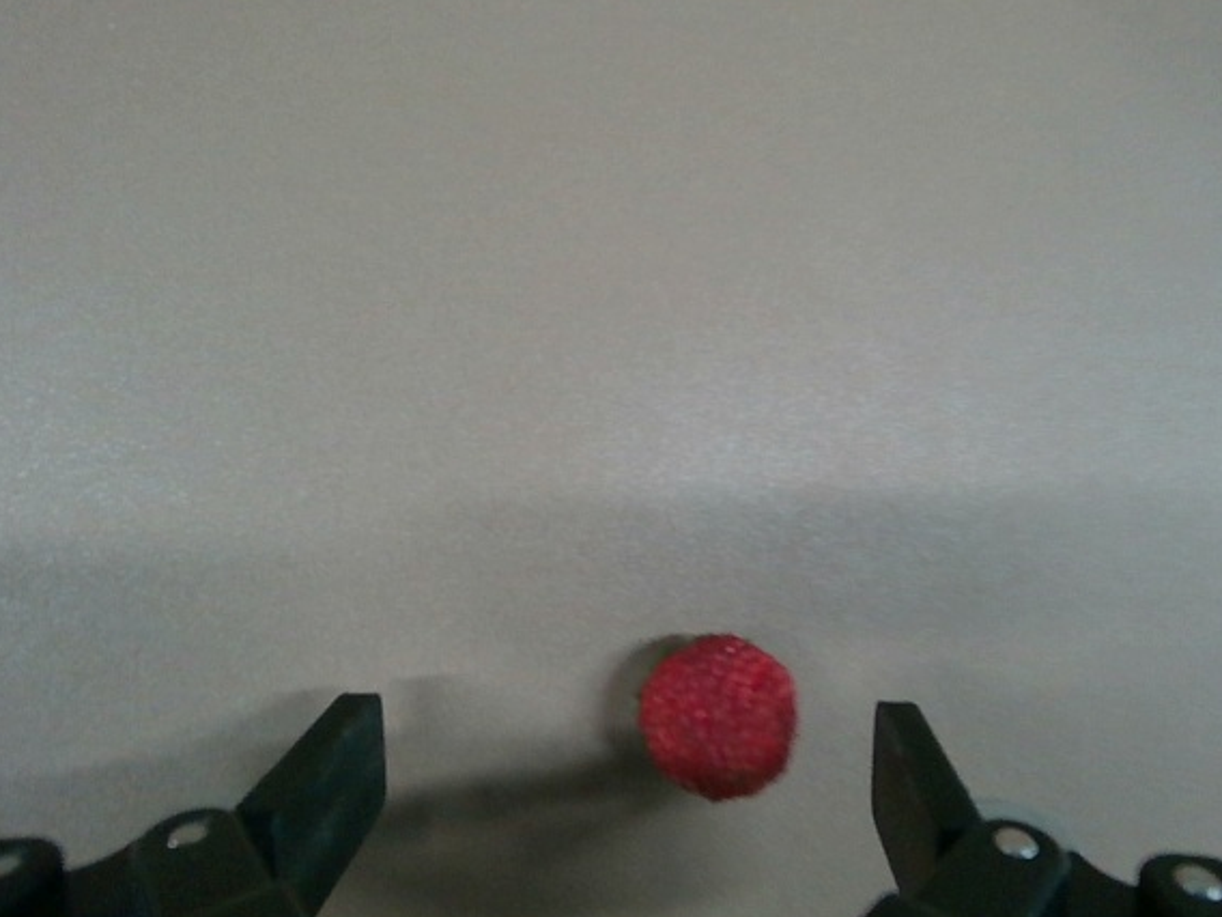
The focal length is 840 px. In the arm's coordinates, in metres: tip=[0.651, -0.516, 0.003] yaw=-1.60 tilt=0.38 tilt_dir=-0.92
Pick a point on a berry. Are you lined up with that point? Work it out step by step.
Berry: at (719, 715)
Going straight down, the gripper lands at: (622, 742)
Offset right in the picture ≈ 0.016 m
Offset up in the picture ≈ 0.007 m
Picture right, in the arm's axes = (cos(yaw), sin(yaw)) = (cos(-1.60), sin(-1.60)) = (-0.029, -1.000)
Picture up, in the arm's axes = (-sin(yaw), cos(yaw)) = (1.000, -0.029)
Move = offset right × picture right + offset up × picture up = 0.016 × (-0.029, -1.000) + 0.007 × (1.000, -0.029) = (0.007, -0.016) m
Target = tip + move = (0.651, -0.516) + (0.007, -0.016) = (0.658, -0.532) m
Length of the move = √(0.007² + (-0.016)²) = 0.017 m
Lined up (within 0.02 m)? 0.017 < 0.02, so yes
